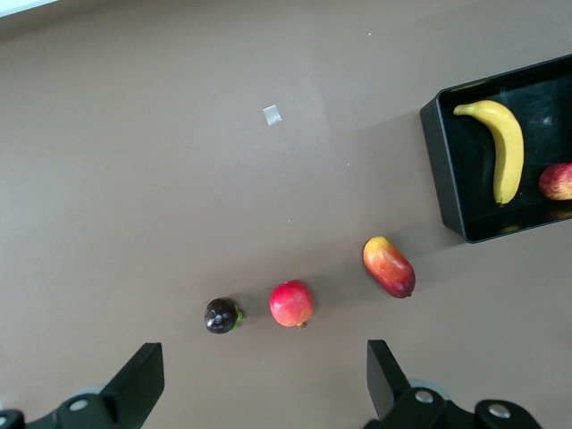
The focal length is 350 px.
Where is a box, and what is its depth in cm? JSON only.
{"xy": [534, 91], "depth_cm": 59.8}
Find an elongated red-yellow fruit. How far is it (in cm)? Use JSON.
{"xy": [388, 265], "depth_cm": 59.4}
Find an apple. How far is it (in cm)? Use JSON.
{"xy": [555, 182], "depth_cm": 57.7}
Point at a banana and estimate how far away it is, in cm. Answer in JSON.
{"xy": [489, 112], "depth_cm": 57.2}
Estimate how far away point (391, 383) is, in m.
0.12
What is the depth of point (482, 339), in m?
0.67
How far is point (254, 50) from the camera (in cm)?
59.5
